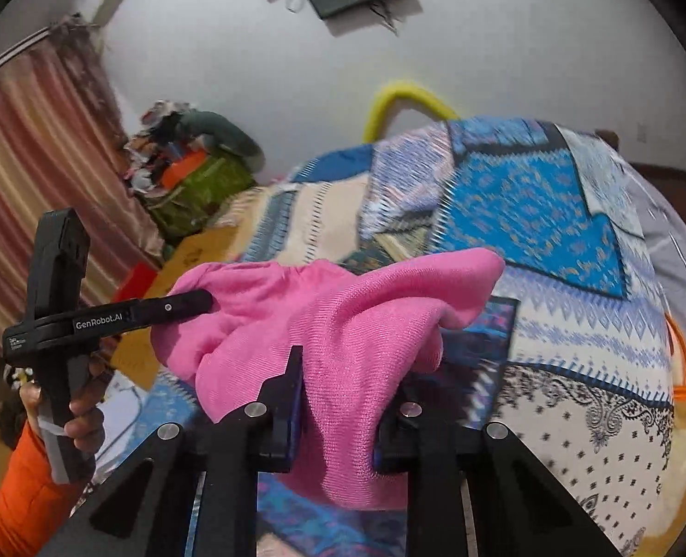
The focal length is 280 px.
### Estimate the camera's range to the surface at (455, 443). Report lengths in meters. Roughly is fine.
0.06 m

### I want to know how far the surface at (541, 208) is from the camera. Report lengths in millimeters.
315 mm

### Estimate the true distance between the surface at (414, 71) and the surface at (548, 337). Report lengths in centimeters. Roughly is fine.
120 cm

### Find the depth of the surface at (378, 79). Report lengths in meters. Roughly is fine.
1.03 m

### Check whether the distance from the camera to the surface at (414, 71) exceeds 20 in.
Yes

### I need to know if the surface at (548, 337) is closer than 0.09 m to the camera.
No

